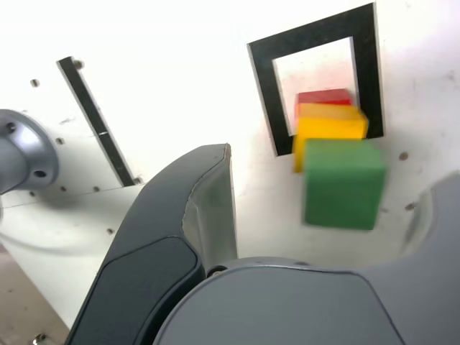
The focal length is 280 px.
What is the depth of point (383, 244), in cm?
29.6
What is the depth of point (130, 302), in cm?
6.1
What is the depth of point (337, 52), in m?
0.223
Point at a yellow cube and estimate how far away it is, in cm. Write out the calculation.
Pixel: (321, 121)
Edges: (295, 138), (361, 138)
Size in the image = 361 - 295 = 66 px
True size: about 4.0 cm
Distance from the camera = focal length * true size / size in the image = 280 * 4.0 / 66 = 17.0 cm
